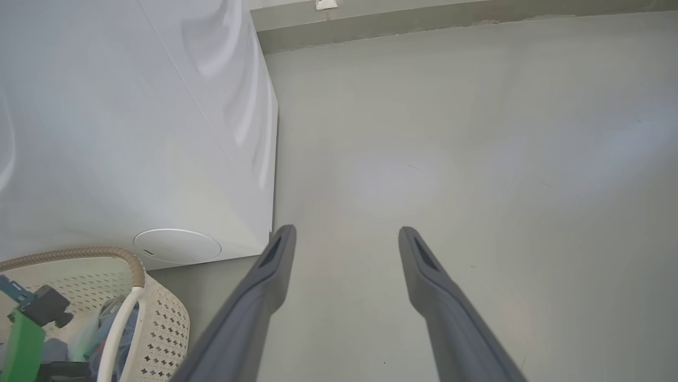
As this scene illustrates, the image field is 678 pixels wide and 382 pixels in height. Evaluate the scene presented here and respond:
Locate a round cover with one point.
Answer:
(178,245)

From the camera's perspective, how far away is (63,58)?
5.96 inches

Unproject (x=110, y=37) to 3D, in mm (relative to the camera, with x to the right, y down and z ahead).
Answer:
(-135, -92, 148)

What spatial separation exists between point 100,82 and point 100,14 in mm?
46

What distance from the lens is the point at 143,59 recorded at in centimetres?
16.9

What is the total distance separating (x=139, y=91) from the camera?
0.577ft

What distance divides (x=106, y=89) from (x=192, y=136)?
0.063 meters

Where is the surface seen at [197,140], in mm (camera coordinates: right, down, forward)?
(-123, -44, 226)

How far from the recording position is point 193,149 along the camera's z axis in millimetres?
223

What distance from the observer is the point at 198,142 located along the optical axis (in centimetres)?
22.7

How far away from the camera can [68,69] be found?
0.157 m

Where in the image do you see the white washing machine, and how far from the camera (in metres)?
(133, 133), 0.200 metres

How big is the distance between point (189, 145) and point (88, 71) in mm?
78

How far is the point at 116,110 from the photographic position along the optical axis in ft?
0.603

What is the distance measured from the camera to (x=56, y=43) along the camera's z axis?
145 millimetres
